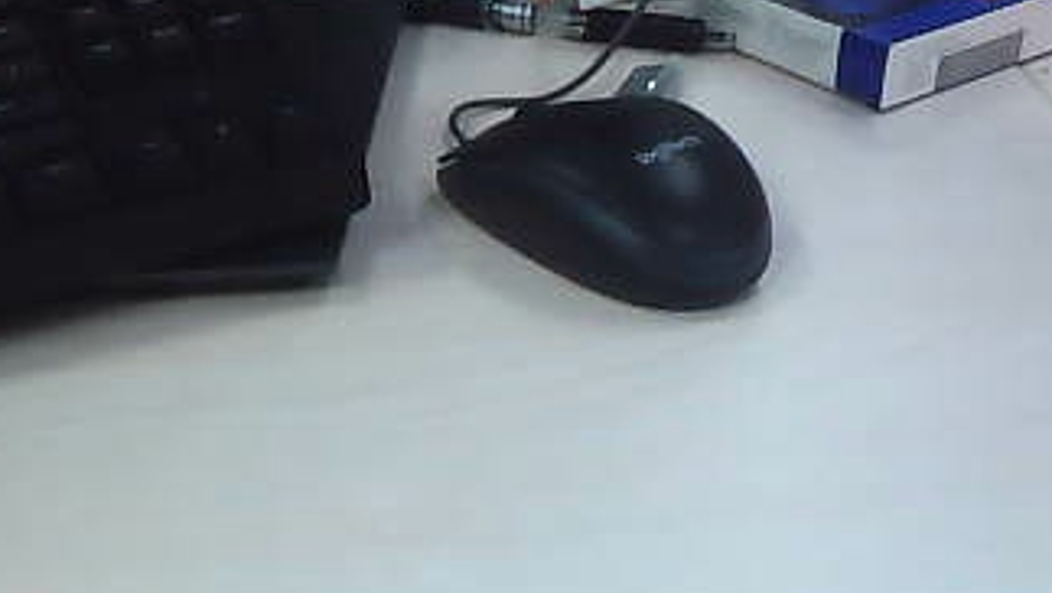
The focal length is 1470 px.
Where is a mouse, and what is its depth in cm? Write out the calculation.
Position in the image: (626, 197)
Edge pixels: (573, 277), (661, 99)
Span in pixels = √((661 − 573)² + (277 − 99)²) = 199 px
Actual span ≈ 5.7 cm
Depth = focal length × actual span / span in pixels = 1470 × 5.7 / 199 = 42.1 cm
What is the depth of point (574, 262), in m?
0.402
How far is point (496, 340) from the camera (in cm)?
38.8
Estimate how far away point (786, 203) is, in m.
0.437
